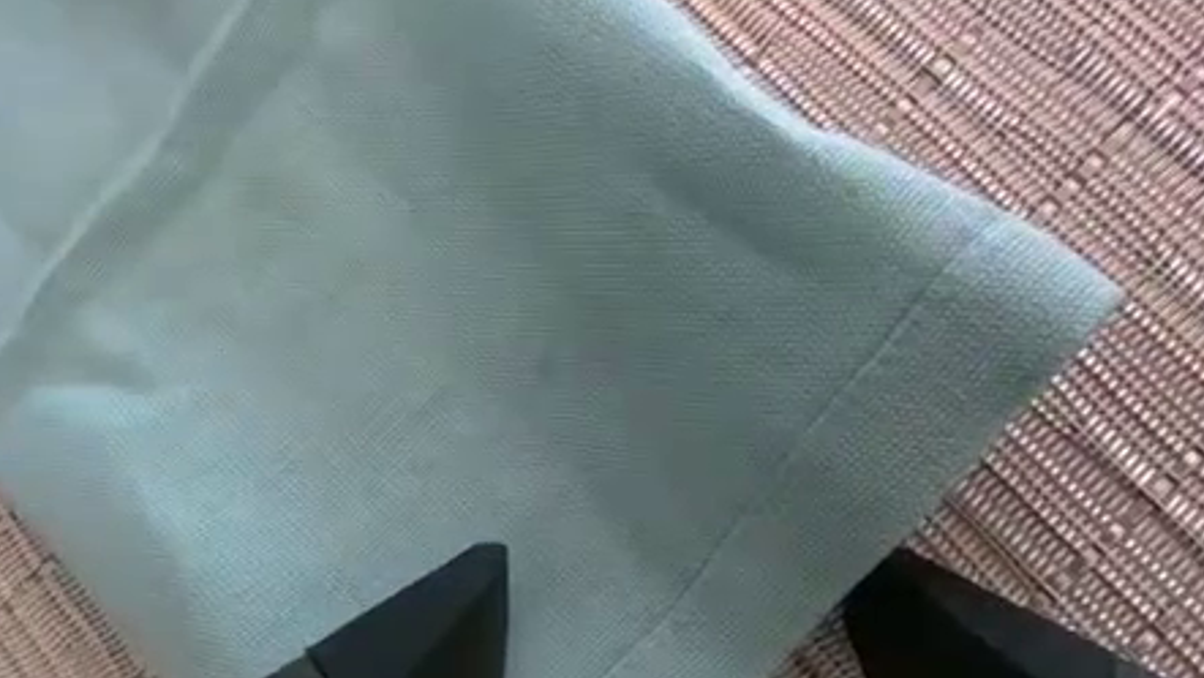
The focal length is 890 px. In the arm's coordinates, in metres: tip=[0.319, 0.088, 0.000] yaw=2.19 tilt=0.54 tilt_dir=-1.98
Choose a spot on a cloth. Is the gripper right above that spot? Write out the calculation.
Cloth: pixel (521, 363)
Where the gripper would land: (723, 596)
Gap right in the picture: about -0.028 m
Gap up in the picture: about 0.031 m
Picture right, in the arm's axes = (cos(yaw), sin(yaw)) = (cos(2.19), sin(2.19)) = (-0.580, 0.814)
Picture up, in the arm's axes = (-sin(yaw), cos(yaw)) = (-0.814, -0.580)
Move = gap right * picture right + gap up * picture up = -0.028 * (-0.580, 0.814) + 0.031 * (-0.814, -0.580) = (-0.009, -0.041) m
Target = tip + move = (0.319, 0.088) + (-0.009, -0.041) = (0.310, 0.047) m
Distance to move = sqrt((-0.009)^2 + (-0.041)^2) = 0.042 m
Lined up (within 0.02 m)? 0.042 >= 0.02, so no
